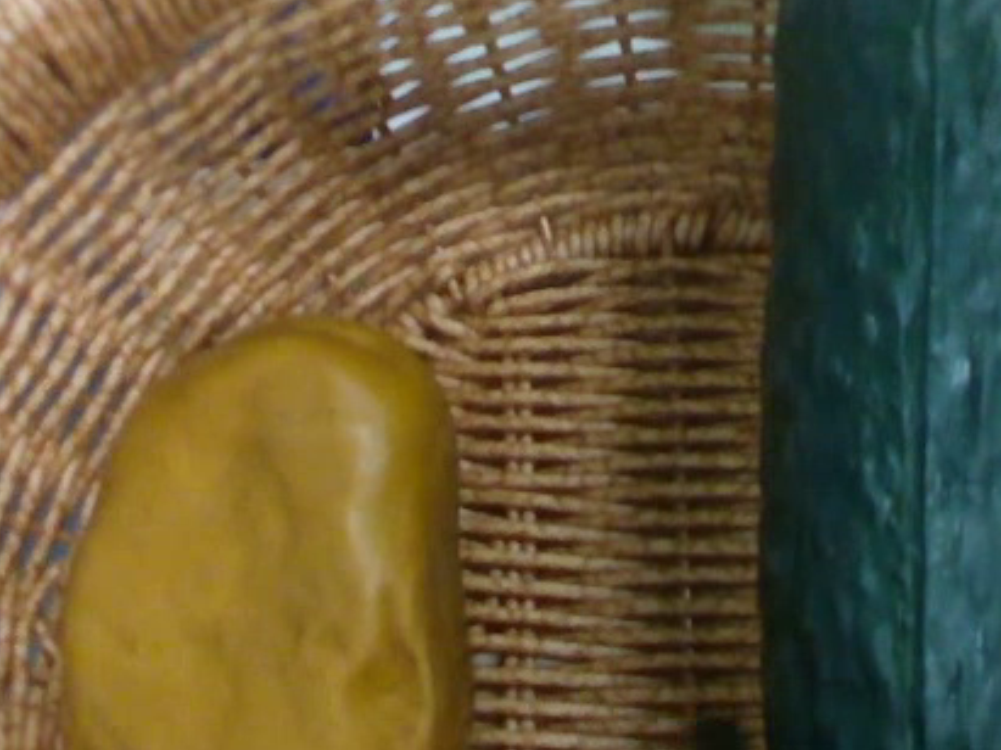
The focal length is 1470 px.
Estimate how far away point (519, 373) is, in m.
0.264
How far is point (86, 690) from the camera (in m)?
0.206
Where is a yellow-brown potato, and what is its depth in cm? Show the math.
Pixel: (266, 617)
Endpoints: (62, 627), (463, 627)
Size in the image = 463 - 62 = 401 px
True size ≈ 5.6 cm
Distance from the camera = focal length * true size / size in the image = 1470 * 5.6 / 401 = 20.5 cm
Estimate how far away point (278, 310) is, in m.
0.265
